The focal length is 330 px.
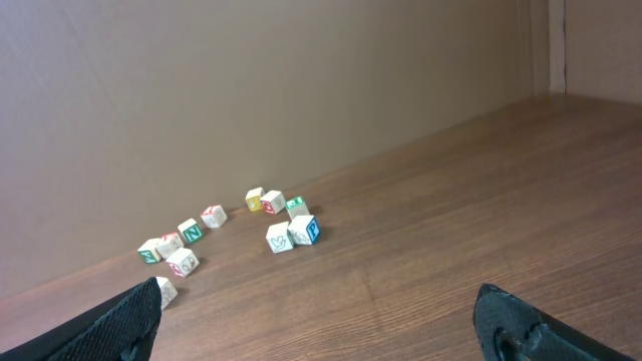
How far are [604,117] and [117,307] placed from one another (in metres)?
0.632

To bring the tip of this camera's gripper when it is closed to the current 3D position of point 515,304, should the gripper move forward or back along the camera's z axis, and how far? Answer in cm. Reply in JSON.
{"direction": "back", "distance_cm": 1.7}

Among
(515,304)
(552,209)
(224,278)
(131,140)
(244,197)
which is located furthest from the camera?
(244,197)

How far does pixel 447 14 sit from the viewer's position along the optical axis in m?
0.563

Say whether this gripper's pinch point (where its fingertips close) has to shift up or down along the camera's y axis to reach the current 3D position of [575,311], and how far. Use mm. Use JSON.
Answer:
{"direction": "down", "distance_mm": 68}

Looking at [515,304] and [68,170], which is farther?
[68,170]

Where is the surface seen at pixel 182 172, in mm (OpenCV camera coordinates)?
(-252, -12, 601)

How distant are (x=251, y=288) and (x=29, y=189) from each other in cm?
47.1

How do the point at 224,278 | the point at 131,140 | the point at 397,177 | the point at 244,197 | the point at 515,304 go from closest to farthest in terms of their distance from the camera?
the point at 515,304
the point at 224,278
the point at 397,177
the point at 131,140
the point at 244,197

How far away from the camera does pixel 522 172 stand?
42.9 cm

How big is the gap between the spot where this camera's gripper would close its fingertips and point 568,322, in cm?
25.2

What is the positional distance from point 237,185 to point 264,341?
1.146 feet

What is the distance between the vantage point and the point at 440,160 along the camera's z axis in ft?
1.741

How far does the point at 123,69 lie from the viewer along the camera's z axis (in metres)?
0.521

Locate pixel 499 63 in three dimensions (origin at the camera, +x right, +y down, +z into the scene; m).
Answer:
(0.341, -0.218, 0.607)

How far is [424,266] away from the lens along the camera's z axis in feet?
1.131

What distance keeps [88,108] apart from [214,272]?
347mm

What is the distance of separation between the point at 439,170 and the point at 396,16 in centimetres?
27.4

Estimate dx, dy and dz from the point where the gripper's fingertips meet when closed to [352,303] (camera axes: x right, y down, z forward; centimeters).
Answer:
(3.6, 9.3, 23.9)

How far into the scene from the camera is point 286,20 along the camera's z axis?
1.735 ft

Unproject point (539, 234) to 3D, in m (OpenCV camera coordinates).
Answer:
(0.225, 0.056, 0.329)

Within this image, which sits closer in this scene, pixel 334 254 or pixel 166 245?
pixel 334 254

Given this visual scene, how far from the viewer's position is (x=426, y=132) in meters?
0.641

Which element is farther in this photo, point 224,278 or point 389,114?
point 389,114

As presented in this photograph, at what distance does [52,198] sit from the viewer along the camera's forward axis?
582 millimetres

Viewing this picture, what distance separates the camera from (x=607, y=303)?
0.247 m

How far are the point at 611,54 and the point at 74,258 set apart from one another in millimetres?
1015
